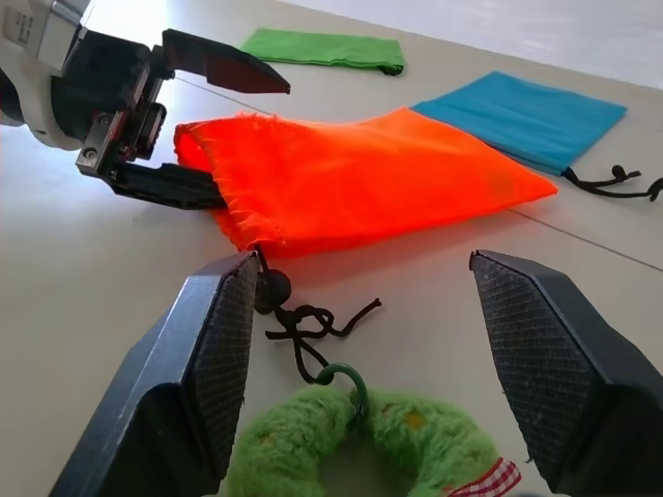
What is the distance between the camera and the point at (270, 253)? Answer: Close to 210 millimetres.
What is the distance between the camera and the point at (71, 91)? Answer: Close to 193 millimetres.
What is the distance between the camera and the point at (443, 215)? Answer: Close to 249 millimetres.
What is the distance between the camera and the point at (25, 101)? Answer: Close to 193 millimetres.
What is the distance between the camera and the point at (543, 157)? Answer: Close to 331 millimetres.
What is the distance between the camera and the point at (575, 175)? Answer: Close to 314 millimetres.
